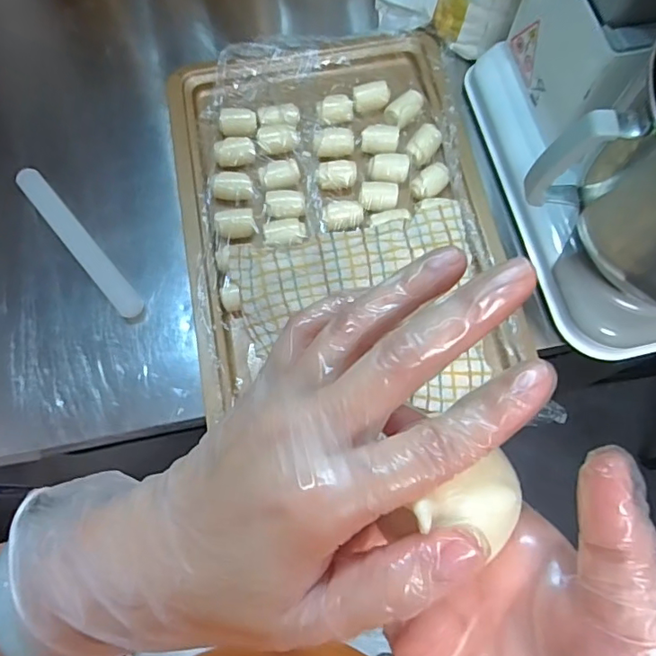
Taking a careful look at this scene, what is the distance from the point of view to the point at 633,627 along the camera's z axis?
14.1cm

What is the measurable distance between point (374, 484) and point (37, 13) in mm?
870

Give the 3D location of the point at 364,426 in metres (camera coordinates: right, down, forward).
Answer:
(0.010, 0.028, 0.151)

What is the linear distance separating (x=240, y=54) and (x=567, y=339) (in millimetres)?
506

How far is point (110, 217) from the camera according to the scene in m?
0.615

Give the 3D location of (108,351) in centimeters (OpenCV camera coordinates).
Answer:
(-23.4, 2.5, 56.1)

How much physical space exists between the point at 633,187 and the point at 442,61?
333 mm

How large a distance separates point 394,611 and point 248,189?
515 millimetres

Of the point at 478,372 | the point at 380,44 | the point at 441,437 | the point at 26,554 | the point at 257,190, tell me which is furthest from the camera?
the point at 380,44

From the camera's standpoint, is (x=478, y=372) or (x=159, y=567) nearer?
(x=159, y=567)

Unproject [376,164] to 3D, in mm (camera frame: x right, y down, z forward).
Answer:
(55, -188, 602)

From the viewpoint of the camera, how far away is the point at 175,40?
0.886m

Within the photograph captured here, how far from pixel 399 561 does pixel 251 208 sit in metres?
0.489

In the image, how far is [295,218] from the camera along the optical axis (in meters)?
0.581

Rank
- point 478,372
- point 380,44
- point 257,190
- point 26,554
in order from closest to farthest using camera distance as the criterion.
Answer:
point 26,554
point 478,372
point 257,190
point 380,44

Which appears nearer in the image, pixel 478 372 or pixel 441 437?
pixel 441 437

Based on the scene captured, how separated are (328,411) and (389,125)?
53.7 cm

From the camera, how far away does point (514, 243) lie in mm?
614

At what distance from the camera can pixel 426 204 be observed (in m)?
0.582

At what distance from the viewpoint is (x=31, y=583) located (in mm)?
179

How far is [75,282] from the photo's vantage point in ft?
1.905

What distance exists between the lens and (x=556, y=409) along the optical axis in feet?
1.694

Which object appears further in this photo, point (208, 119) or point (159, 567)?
point (208, 119)
